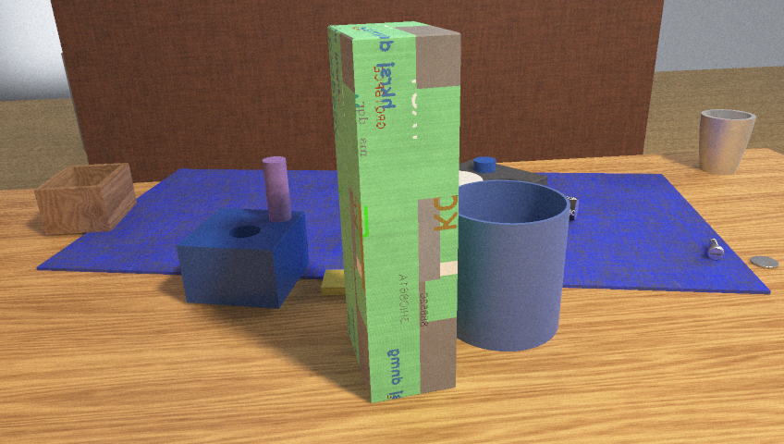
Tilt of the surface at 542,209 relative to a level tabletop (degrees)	90
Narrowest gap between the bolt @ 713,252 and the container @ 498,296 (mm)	150
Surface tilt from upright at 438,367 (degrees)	0
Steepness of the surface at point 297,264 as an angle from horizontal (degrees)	90
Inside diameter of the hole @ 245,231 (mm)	22
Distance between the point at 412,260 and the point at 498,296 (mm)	80
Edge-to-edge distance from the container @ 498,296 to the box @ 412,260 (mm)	14
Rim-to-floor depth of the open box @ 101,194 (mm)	38
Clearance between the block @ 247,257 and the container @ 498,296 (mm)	113
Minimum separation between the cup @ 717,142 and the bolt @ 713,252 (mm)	210
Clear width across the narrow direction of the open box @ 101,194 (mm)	48
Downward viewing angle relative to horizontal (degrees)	23
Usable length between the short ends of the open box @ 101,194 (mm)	64
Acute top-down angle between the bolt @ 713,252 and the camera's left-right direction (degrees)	69
